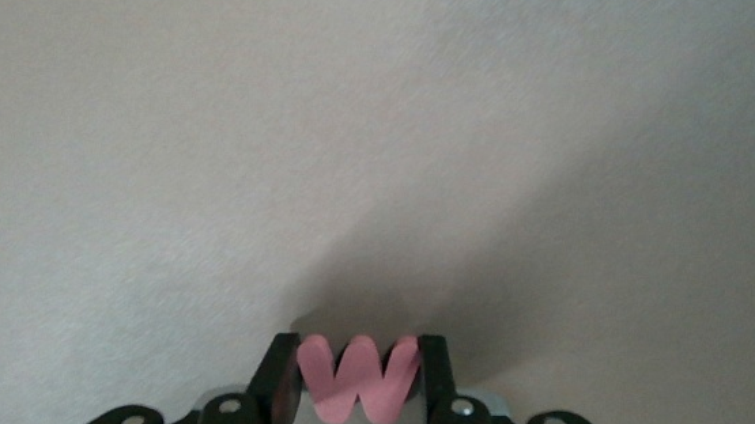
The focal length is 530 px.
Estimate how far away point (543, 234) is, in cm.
15.4
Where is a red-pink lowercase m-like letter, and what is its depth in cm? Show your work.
Location: (358, 378)
Opposite edges: (304, 379), (413, 382)
Size in pixels = √((413 − 304)² + (382 − 379)²) = 109 px
Real size ≈ 3.1 cm
Distance = focal length × real size ÷ size in pixels = 530 × 3.1 ÷ 109 = 15.1 cm
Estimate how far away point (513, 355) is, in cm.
15.5
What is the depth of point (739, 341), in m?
0.152
